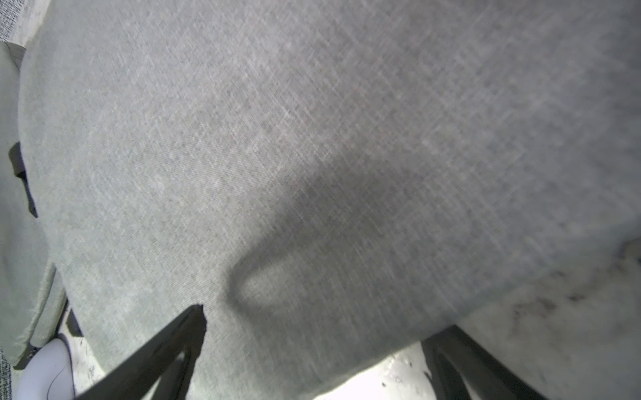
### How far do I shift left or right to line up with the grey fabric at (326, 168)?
right 0.3 centimetres

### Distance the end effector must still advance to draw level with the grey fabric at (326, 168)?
2.0 centimetres

